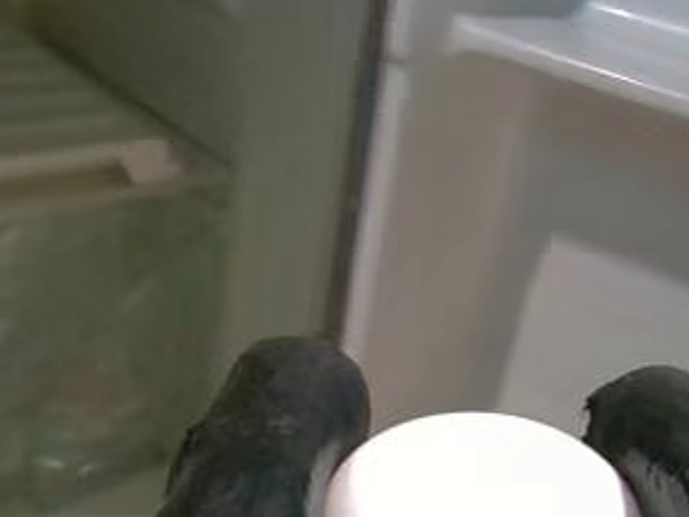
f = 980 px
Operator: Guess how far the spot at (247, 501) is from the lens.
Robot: 68 millimeters
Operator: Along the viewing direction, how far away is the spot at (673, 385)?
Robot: 87 millimeters
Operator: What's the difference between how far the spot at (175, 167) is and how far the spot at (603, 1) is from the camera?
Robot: 168 millimeters
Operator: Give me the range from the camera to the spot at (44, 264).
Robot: 517 millimeters
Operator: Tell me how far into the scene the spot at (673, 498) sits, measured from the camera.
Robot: 73 millimeters
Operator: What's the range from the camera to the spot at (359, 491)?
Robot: 80 millimeters
